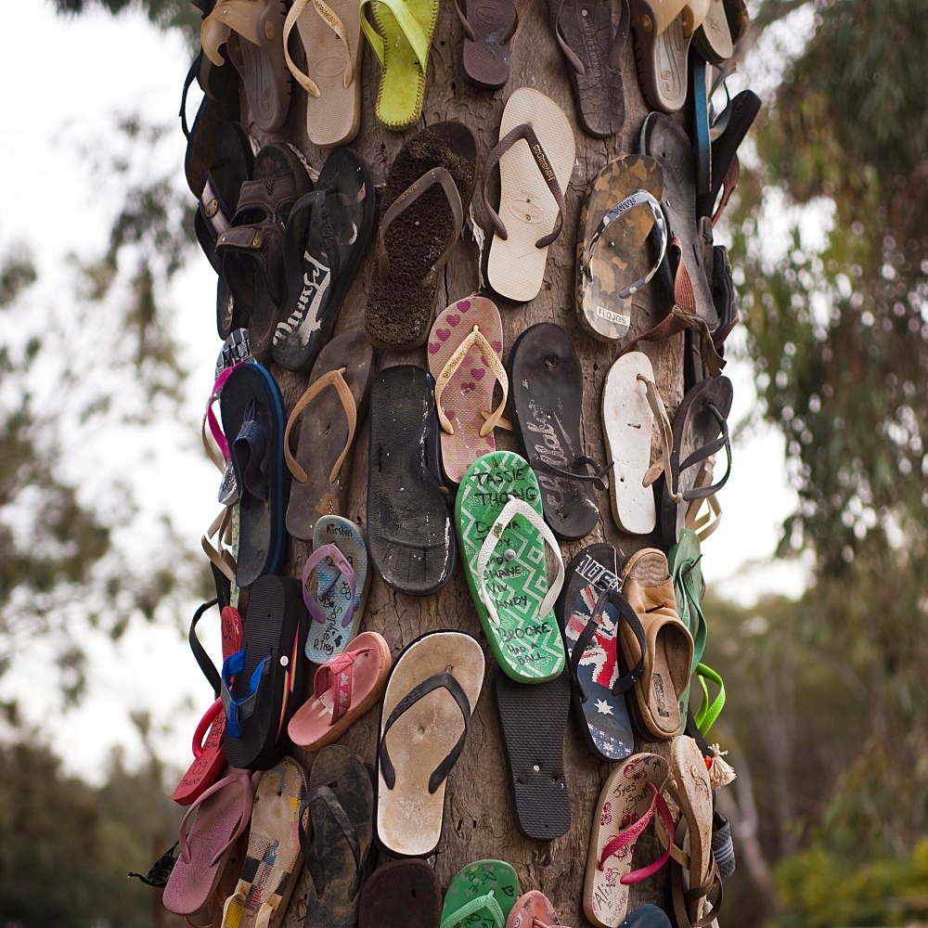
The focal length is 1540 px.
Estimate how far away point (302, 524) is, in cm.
181.1
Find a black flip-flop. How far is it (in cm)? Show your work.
Pixel: (407, 484)
Edges: (398, 366), (415, 594)
Size in the image = √((415 − 398)² + (594 − 366)²) = 229 px
Actual size ≈ 26.0 cm
Depth = focal length × actual size / size in the image = 1540 × 26.0 / 229 = 174.8 cm
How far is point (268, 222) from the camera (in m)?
1.904
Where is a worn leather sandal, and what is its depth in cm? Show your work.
Pixel: (418, 233)
Edges: (387, 350), (450, 122)
Size in the image = √((450 − 387)² + (350 − 122)²) = 237 px
Actual size ≈ 27.4 cm
Depth = focal length × actual size / size in the image = 1540 × 27.4 / 237 = 178.0 cm
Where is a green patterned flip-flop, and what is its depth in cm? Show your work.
Pixel: (510, 564)
Edges: (490, 453), (533, 681)
Size in the image = √((533 − 490)² + (681 − 453)²) = 232 px
Actual size ≈ 26.1 cm
Depth = focal length × actual size / size in the image = 1540 × 26.1 / 232 = 173.2 cm
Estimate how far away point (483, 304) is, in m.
1.796
